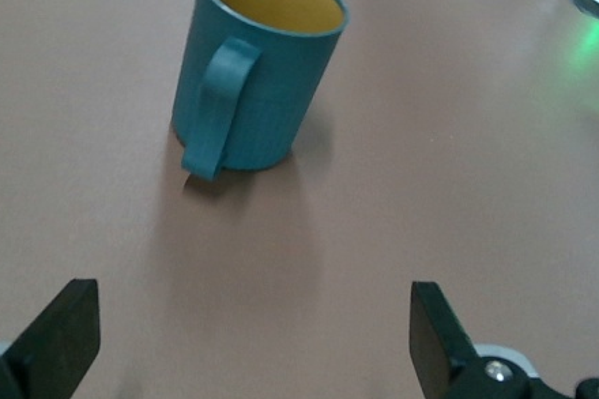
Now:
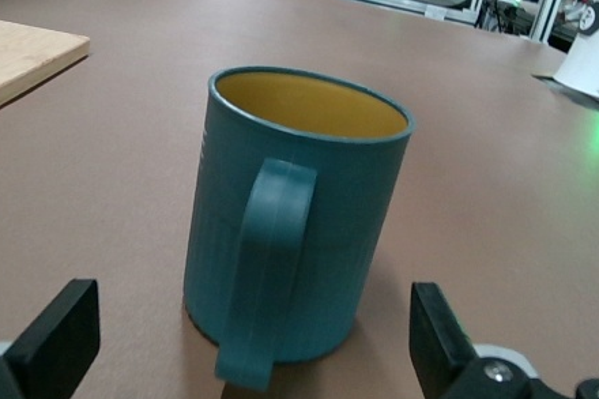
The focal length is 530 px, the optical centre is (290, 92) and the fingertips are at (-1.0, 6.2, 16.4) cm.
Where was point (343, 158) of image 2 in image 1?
[281, 45]
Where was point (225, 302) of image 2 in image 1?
[190, 122]
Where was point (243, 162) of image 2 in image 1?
[213, 35]
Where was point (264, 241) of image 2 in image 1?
[216, 90]
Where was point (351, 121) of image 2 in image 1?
[299, 15]
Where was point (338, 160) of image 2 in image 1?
[277, 45]
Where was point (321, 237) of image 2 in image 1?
[262, 93]
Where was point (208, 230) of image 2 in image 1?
[189, 74]
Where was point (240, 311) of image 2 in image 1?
[198, 129]
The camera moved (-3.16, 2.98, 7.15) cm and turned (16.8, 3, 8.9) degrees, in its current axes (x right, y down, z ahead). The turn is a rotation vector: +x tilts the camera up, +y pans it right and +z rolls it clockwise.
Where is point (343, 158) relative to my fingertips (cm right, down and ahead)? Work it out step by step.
In image 1: (281, 45)
Lens distortion: small
Without the rotation = (281, 45) rotated by (-16.8, -3, -8.9) degrees = (258, 206)
Disparity in x = 258 - 343 = -85 px
Pixels from centre = 258 - 290 = -32 px
Depth = (focal length · move right - pixels from centre · move ahead) / disparity = (530 · (-3.16) - (-32) · 7.15) / (-85) = (-1674.8 - (-228.8)) / (-85) = -1446 / (-85) = 17.0 cm
Right of the camera = (x - centre x) · depth / focal length = (343 - 290) · 17.0 / 530 = 1.7 cm
Down from the camera = (y - centre y) · depth / focal length = (158 - 92) · 17.0 / 530 = 2.1 cm
From the fingertips = (right, down, depth) - fingertips = (1.7, 2.1, 17.0) - (-1.0, 6.2, 16.4) = (2.7, -4.1, 0.6) cm
Is that point where the fingertips would close? no
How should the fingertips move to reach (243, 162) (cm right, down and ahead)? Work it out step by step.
In image 1: (213, 35)
Lens distortion: small
Without the rotation = (213, 35) rotated by (-16.8, -3, -8.9) degrees = (187, 207)
Disparity in x = 187 - 243 = -56 px
Pixels from centre = 187 - 290 = -103 px
Depth = (focal length · move right - pixels from centre · move ahead) / disparity = (530 · (-3.16) - (-103) · 7.15) / (-56) = (-1674.8 - (-736.45)) / (-56) = -938.35 / (-56) = 16.8 cm
Right of the camera = (x - centre x) · depth / focal length = (243 - 290) · 16.8 / 530 = -1.5 cm
Down from the camera = (y - centre y) · depth / focal length = (162 - 92) · 16.8 / 530 = 2.2 cm
From the fingertips = (right, down, depth) - fingertips = (-1.5, 2.2, 16.8) - (-1.0, 6.2, 16.4) = (-0.5, -4.0, 0.4) cm
Is that point where the fingertips would close? no
